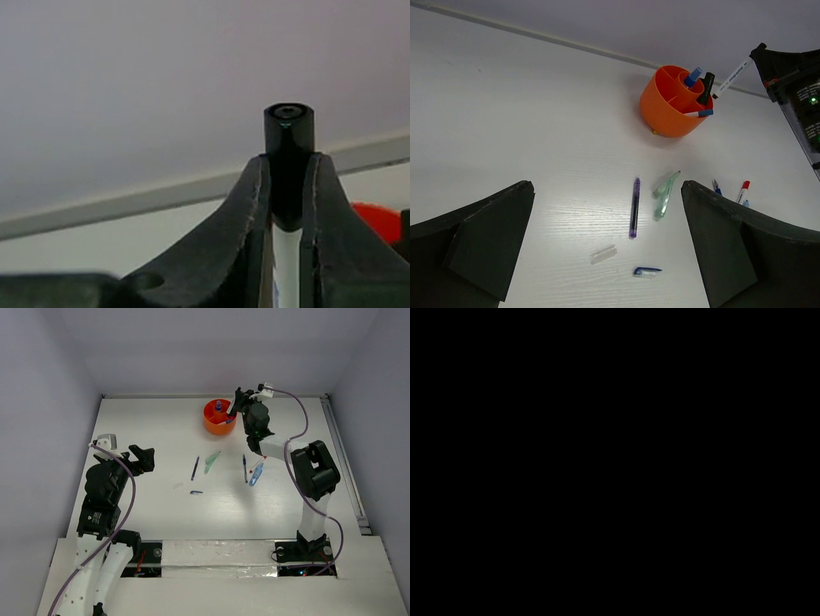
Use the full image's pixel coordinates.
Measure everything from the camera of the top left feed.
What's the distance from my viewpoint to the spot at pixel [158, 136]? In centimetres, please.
approximately 53.4 centimetres

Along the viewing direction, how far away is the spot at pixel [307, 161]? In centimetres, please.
approximately 13.9 centimetres

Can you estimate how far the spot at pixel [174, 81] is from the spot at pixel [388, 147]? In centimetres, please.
approximately 18.0 centimetres

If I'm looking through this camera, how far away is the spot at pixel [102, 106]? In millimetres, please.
approximately 519 millimetres

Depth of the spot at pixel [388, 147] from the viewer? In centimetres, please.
approximately 45.6 centimetres

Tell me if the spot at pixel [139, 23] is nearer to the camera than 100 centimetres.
yep

